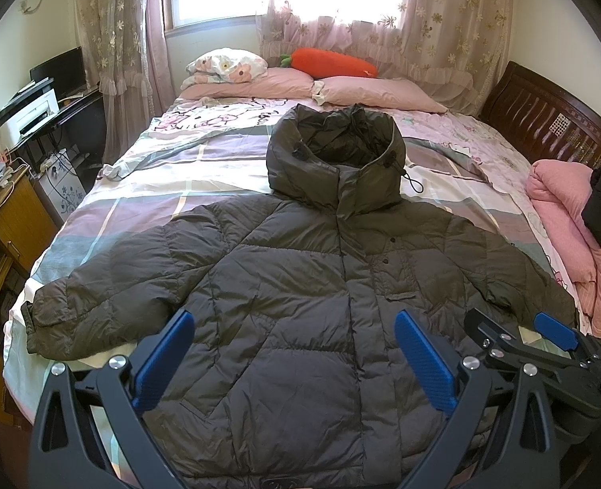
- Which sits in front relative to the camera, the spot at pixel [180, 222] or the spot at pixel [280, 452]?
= spot at pixel [280, 452]
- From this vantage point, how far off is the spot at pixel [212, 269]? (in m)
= 0.360
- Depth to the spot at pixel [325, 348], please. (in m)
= 0.300
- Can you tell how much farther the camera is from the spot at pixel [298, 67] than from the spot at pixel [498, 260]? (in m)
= 0.666
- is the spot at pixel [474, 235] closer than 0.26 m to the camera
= No.
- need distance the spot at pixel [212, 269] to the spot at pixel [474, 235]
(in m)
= 0.526
